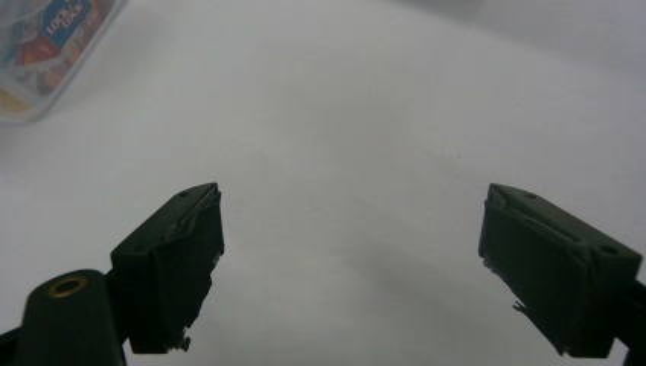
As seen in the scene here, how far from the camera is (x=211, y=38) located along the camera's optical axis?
19.6cm

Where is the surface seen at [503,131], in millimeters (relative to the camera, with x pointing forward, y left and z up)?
(166, -91, 25)

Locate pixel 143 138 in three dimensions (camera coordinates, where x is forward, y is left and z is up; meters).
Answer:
(0.172, 0.093, 0.023)

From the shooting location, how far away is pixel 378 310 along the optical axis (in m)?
0.14

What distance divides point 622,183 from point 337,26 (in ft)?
0.55

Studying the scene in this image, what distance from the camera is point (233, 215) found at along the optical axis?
0.511 ft

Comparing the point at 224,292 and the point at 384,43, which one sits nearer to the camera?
the point at 224,292

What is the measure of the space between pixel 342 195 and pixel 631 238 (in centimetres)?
12.8

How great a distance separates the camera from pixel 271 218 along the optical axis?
0.15m

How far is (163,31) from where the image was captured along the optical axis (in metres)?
0.20

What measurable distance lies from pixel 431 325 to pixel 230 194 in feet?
0.35

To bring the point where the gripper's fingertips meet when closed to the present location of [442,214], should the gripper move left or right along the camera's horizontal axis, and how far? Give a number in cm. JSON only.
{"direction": "right", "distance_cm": 4.6}

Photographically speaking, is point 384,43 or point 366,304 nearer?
point 366,304

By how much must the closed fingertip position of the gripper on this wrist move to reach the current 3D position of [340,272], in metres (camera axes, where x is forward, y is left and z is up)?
(0.032, 0.001, -0.032)

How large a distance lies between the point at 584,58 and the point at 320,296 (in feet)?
0.62

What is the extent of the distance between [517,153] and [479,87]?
0.04 m

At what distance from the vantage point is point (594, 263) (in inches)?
2.49

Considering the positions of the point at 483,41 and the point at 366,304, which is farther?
the point at 483,41

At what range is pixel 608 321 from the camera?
66 mm

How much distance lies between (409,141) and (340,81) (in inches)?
1.98

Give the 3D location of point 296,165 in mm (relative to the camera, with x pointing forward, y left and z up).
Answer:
(164, 13, 8)

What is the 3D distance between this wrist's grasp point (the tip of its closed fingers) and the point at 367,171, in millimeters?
51

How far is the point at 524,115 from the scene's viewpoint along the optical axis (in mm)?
169

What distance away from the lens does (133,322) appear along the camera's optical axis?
0.07 m

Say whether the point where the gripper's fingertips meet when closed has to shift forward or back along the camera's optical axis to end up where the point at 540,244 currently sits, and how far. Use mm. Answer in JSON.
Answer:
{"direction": "back", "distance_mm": 39}
